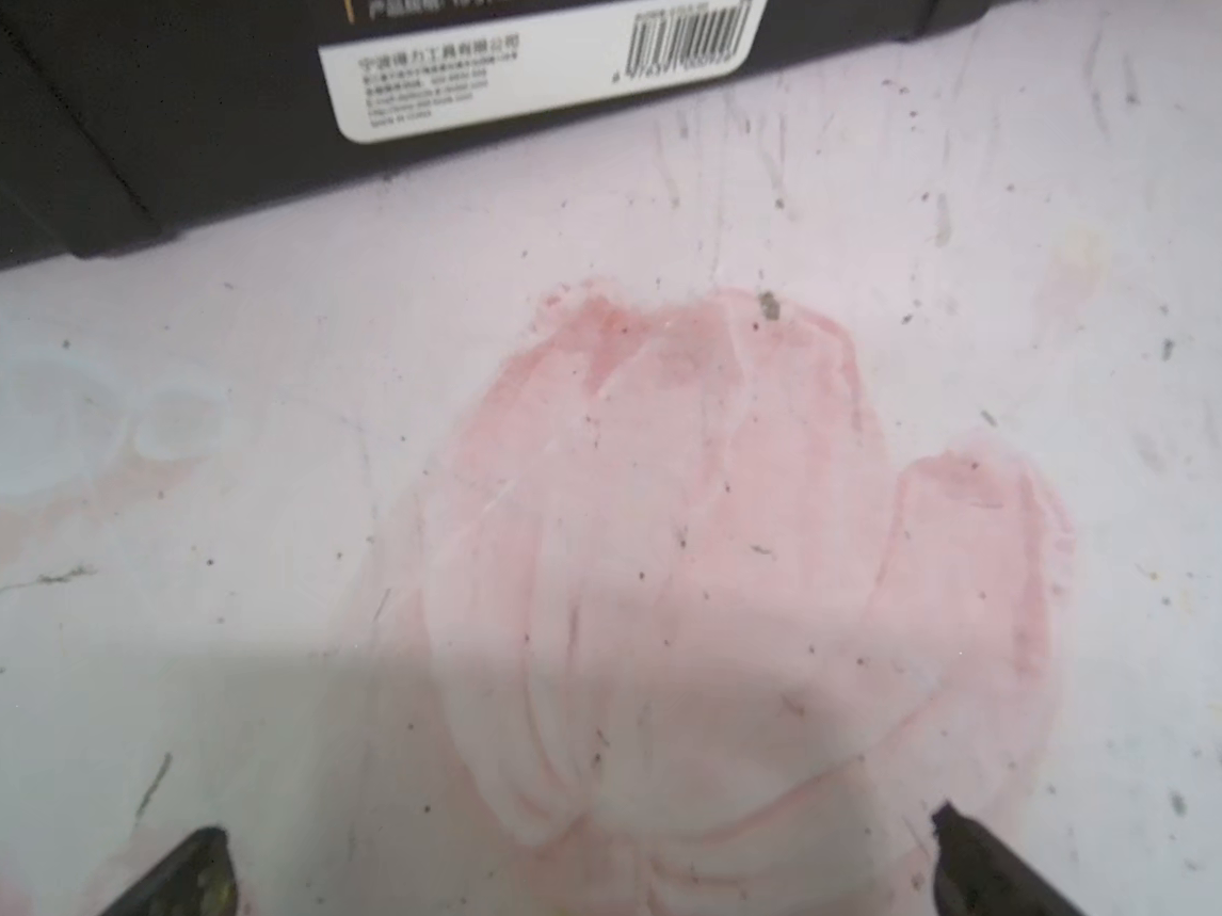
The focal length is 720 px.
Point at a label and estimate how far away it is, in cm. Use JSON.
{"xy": [555, 48], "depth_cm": 12.9}
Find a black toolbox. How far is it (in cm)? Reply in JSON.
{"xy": [20, 2], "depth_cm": 9.8}
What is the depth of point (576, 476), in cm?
12.9
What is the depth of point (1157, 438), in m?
0.133
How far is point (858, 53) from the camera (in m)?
0.167
